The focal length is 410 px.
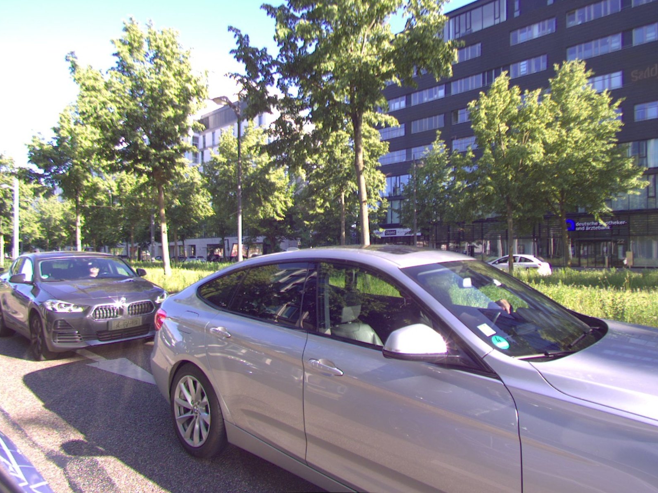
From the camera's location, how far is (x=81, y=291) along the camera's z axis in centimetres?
581

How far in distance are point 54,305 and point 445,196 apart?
96.1ft

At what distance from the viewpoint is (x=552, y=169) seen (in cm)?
1864

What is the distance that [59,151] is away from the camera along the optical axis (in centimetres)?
2249

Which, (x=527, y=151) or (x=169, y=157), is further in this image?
(x=527, y=151)

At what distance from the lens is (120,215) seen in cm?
4502

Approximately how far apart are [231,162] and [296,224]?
994 cm

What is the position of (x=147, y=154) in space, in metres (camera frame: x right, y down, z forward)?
(-6.93, -3.40, 15.62)

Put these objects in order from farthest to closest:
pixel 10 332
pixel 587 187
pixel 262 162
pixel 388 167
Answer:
pixel 388 167, pixel 262 162, pixel 587 187, pixel 10 332

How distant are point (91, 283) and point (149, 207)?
33.9 metres

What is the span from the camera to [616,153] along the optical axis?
24.8 meters

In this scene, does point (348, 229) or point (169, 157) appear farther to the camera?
point (348, 229)

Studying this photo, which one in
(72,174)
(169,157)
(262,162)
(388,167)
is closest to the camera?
(169,157)

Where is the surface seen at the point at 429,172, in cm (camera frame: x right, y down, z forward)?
(807, -577, 3278)

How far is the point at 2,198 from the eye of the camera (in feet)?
113

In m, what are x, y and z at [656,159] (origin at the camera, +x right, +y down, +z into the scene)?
(27.96, -7.24, 34.85)

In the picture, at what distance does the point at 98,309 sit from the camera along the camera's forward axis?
5.69 metres

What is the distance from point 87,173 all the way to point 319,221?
1992 centimetres

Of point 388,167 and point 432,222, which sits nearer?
point 432,222

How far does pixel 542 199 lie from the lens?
29.3 metres

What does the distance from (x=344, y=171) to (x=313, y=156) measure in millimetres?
13743

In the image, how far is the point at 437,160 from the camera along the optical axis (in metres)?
33.8

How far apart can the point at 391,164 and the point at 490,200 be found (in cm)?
3439
